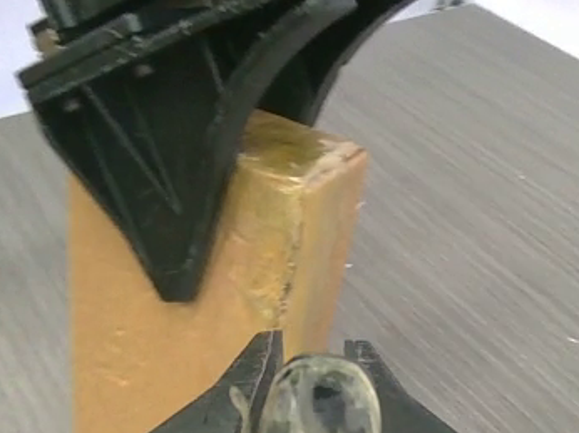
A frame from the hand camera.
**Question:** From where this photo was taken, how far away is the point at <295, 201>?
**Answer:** 198 millimeters

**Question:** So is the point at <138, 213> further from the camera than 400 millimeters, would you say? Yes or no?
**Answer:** no

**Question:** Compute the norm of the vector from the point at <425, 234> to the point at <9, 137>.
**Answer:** 338 millimeters

